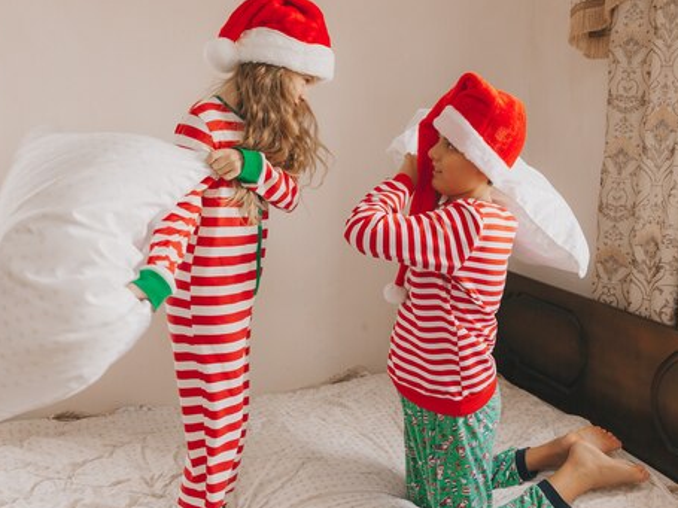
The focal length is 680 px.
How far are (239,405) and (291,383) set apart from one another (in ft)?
3.14

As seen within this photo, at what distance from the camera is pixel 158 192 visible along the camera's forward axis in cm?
107

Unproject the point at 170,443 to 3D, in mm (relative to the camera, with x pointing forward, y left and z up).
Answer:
(1803, 440, -497)

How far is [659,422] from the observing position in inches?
64.0

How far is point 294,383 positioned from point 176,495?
2.50 ft

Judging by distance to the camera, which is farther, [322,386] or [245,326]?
[322,386]

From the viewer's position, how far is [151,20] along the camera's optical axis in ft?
6.45

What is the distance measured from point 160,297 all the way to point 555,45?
5.37 feet

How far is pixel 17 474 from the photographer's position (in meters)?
1.62

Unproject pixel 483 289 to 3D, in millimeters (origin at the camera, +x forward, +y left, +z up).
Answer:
(1301, -281, -70)

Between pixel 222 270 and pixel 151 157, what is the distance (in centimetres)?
27

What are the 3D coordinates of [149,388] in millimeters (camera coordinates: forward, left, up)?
(2122, 582, -414)

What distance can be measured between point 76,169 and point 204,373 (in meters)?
0.45

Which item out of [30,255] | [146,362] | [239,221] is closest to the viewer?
[30,255]

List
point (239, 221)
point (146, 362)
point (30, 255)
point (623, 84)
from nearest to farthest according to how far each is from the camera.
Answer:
1. point (30, 255)
2. point (239, 221)
3. point (623, 84)
4. point (146, 362)

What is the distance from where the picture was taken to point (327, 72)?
1355 millimetres

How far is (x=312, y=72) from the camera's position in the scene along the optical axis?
1318mm

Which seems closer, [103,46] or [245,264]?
[245,264]

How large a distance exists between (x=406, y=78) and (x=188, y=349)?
1313mm

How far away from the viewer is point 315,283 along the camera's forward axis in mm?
2258

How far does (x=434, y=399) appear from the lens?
131cm

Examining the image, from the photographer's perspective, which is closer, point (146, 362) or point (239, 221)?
point (239, 221)

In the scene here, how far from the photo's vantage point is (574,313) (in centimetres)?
191
